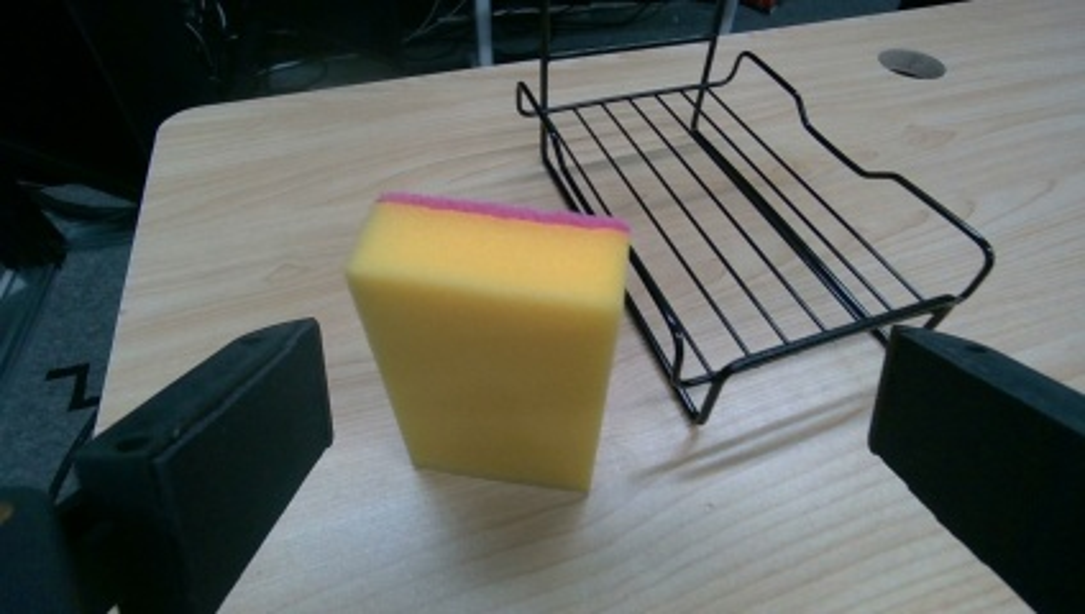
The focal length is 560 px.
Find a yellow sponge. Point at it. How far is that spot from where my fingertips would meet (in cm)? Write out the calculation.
Where the fingertips would meet: pixel (590, 344), depth ≈ 11.4 cm
Yellow sponge: pixel (495, 338), depth ≈ 14.5 cm
Forward = object depth − fingertip depth = 14.5 − 11.4 = 3.1 cm
Right of the fingertips ≈ -2.2 cm
Down from the fingertips ≈ 0.1 cm
Total distance = √(forward² + right² + down²) = √(3.1² + (-2.2)² + 0.1²) = 3.8 cm
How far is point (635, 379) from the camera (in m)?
0.24
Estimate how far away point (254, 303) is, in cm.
26.7
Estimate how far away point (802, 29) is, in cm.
47.6
